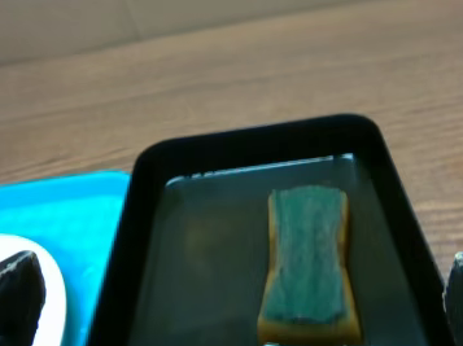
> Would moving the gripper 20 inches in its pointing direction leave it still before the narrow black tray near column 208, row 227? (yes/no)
no
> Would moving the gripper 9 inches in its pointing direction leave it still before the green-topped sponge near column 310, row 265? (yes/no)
no
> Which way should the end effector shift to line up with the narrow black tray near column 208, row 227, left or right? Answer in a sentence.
To line up with the narrow black tray near column 208, row 227, the gripper must shift left.
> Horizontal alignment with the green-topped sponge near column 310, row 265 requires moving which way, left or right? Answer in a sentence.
To center on the green-topped sponge near column 310, row 265, the arm must translate right.
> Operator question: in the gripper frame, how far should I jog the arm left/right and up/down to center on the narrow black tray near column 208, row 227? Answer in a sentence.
The sideways and vertical offset from the gripper's axis to the narrow black tray near column 208, row 227 is 1.1 inches to the left and 5.2 inches down.
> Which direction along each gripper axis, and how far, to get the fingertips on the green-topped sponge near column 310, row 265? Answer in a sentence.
In the end effector's own frame, reaching the green-topped sponge near column 310, row 265 takes a move of 1.5 inches to the right, 4.1 inches down and 4.5 inches forward.
